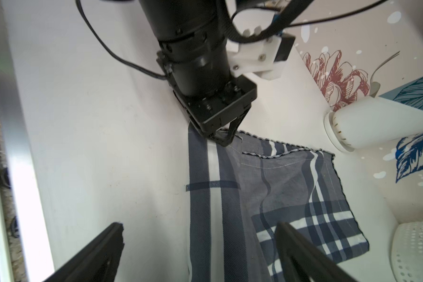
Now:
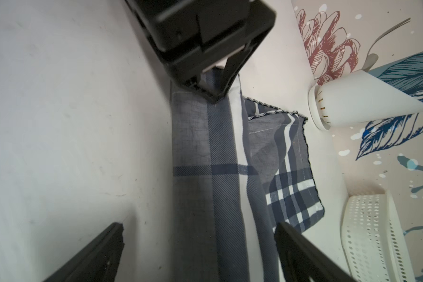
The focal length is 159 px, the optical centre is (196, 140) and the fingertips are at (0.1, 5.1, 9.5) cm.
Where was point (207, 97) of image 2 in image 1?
[219, 142]
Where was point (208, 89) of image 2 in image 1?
[220, 138]
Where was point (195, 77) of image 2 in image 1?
[212, 133]
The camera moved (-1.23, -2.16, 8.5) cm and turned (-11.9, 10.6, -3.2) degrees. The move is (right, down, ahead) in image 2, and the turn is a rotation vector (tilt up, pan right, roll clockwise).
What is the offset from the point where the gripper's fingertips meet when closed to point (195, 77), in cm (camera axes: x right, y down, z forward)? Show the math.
In image 1: (212, 133)
Lens distortion: small, but non-square pixels can throw off triangulation
Depth ≈ 12.3 cm
Right of the camera ≈ -0.1 cm
Down from the camera ≈ -4.5 cm
Offset = (right, down, depth) - fingertips = (-0.1, -4.5, 12.3) - (0.1, 5.1, 9.5) = (-0.2, -9.6, 2.8) cm
Between the fingers? no
